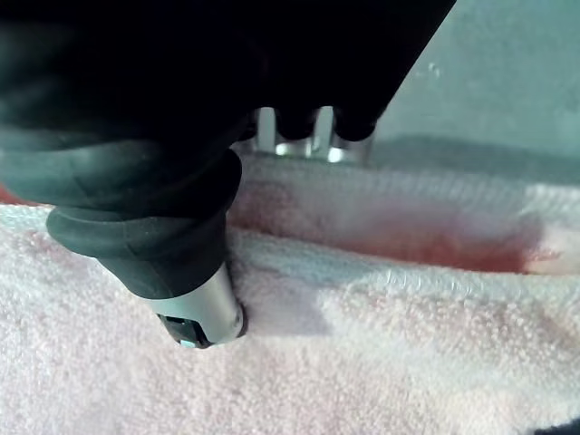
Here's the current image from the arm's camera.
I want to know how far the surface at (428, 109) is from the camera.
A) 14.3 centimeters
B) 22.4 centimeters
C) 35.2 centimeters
A
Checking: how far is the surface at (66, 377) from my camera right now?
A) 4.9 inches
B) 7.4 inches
A
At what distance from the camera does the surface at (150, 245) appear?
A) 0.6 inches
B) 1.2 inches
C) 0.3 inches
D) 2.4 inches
D
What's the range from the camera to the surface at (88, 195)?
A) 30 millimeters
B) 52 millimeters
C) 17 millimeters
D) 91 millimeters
B
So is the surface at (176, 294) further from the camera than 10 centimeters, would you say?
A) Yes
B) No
B
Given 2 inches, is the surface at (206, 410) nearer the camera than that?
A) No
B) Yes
A
